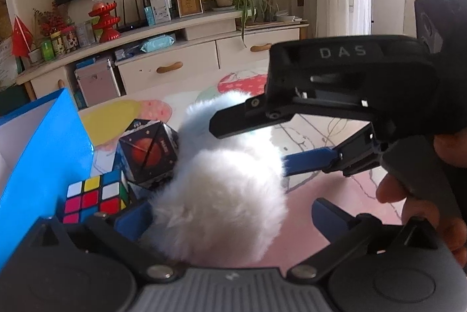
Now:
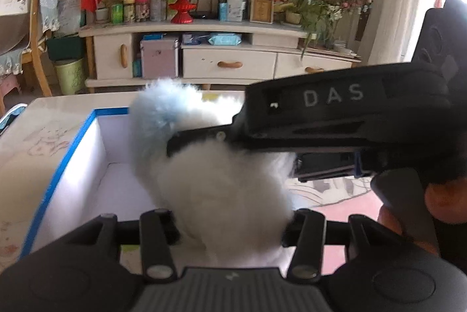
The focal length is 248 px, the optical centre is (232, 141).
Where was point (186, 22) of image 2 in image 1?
[114, 37]
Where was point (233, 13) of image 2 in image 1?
[160, 13]
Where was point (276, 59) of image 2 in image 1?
[217, 48]
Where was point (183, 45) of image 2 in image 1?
[117, 62]
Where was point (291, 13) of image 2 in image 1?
out of view
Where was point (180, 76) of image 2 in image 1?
[123, 94]
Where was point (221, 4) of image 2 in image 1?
[146, 9]
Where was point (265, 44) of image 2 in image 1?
[201, 36]
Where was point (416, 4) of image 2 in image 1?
out of view
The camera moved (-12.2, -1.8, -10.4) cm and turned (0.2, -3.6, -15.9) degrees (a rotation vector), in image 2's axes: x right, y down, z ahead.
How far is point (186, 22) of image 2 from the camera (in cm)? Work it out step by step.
Match in image 1: (114, 37)
Lens distortion: too large to triangulate
Estimated depth: about 123.9 cm
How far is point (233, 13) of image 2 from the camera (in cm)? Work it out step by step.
Match in image 1: (160, 13)
Lens distortion: too large to triangulate
Estimated depth: about 131.6 cm
